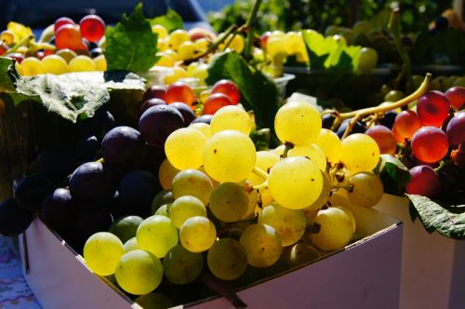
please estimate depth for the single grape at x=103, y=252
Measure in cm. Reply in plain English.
Depth: 31.2 centimetres.
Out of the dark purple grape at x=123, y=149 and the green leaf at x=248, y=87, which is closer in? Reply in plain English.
The dark purple grape sits closer.
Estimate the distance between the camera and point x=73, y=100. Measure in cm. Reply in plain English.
It's 41.1 centimetres away.
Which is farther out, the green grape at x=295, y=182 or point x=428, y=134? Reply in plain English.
The farther one is point x=428, y=134.
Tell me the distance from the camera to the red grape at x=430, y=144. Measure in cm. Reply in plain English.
Roughly 38.7 centimetres from the viewpoint.
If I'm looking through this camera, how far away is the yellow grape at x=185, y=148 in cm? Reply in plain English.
34.1 centimetres.
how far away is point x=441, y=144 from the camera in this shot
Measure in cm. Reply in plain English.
Roughly 38.6 centimetres from the viewpoint.
